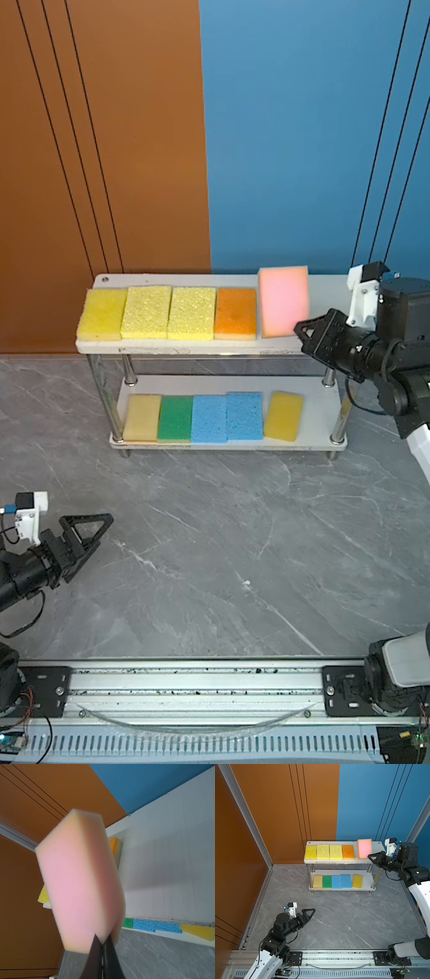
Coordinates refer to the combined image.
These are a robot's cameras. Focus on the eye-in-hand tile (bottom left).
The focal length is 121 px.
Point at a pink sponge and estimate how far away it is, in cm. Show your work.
Pixel: (79, 879)
Edge pixels: (63, 818), (99, 939)
Span in pixels = sqrt((99 - 63)^2 + (939 - 818)^2) = 126 px
Real span: about 8.6 cm
Depth = focal length * real span / span in pixels = 121 * 8.6 / 126 = 8.3 cm
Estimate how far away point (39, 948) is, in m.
0.731
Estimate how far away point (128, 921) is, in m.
0.446
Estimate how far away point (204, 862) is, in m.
0.129
